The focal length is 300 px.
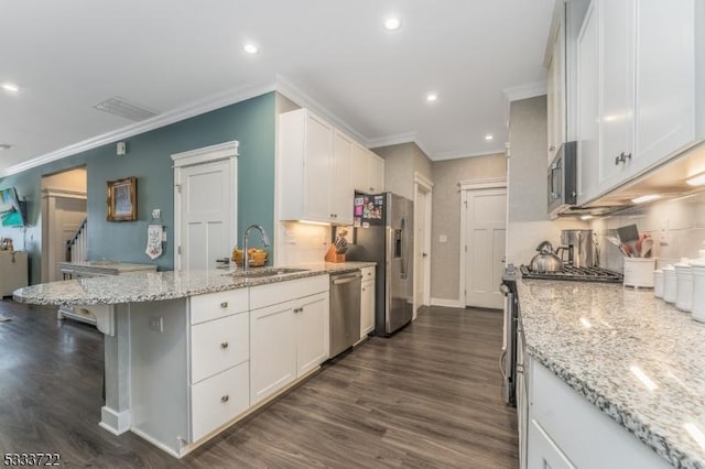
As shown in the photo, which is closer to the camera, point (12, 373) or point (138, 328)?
point (138, 328)

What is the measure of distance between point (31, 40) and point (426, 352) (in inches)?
175

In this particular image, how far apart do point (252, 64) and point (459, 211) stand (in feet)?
12.9

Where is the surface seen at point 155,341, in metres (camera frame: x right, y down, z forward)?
(-1.14, 0.62, 1.74)

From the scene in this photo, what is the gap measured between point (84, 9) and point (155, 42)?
0.45 meters

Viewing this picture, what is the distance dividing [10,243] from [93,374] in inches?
255

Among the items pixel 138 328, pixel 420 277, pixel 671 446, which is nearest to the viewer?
pixel 671 446

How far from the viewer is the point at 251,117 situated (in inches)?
126

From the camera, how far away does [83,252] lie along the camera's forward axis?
5.72 metres

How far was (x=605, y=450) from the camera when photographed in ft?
1.78

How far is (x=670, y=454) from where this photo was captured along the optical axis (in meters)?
0.40

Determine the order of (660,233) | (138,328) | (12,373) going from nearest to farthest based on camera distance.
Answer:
(660,233)
(138,328)
(12,373)

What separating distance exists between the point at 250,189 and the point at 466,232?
12.1 ft

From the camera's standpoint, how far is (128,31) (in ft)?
7.64

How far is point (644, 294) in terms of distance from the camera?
1.42 meters

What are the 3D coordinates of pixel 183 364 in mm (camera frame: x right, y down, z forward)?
(-915, 706, 1629)

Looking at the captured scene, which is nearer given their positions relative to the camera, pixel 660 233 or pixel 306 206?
pixel 660 233

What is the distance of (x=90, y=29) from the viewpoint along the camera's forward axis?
230 cm

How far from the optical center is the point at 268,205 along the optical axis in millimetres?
3086

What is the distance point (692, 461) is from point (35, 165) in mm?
8649

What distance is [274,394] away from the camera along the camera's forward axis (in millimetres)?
2219

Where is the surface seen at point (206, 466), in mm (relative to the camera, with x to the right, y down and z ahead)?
(-765, 1215, 1577)

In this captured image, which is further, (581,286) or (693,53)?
(581,286)
